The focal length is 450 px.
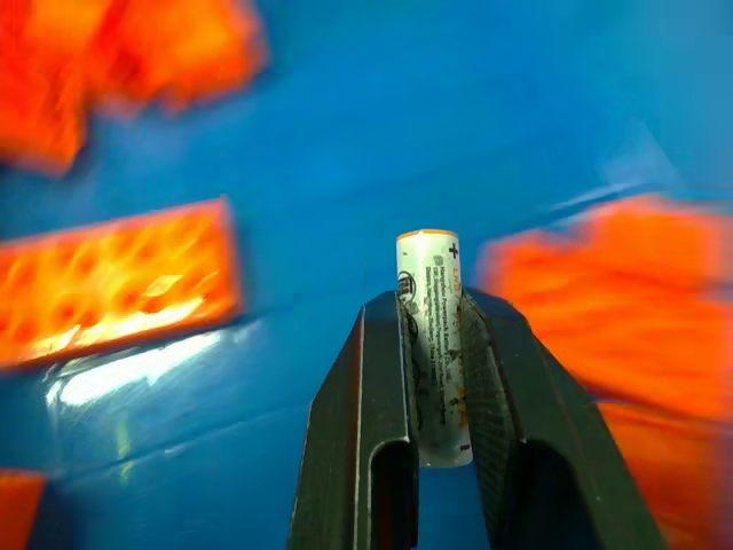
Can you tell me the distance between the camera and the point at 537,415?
2.42 inches

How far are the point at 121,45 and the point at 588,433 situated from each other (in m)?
0.15

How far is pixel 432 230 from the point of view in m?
0.10

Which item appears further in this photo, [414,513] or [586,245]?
[586,245]

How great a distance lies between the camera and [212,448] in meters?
0.11

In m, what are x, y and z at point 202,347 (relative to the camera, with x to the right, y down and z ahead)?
(-0.043, 0.020, 0.121)

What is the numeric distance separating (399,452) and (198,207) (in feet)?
0.33

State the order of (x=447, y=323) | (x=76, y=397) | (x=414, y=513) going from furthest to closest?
(x=76, y=397)
(x=447, y=323)
(x=414, y=513)

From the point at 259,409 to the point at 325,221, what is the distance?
5.6 centimetres

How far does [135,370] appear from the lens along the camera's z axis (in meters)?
0.12

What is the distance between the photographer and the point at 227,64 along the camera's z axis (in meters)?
0.14

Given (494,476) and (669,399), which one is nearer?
(494,476)

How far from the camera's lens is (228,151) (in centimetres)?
14.1

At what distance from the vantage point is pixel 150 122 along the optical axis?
14.0cm

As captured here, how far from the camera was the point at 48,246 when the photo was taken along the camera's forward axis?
0.12 m

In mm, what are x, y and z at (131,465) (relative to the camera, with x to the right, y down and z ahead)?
(-57, 47, 111)

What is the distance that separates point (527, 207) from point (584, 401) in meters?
0.08

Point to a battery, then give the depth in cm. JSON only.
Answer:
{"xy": [431, 331], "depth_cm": 9.0}
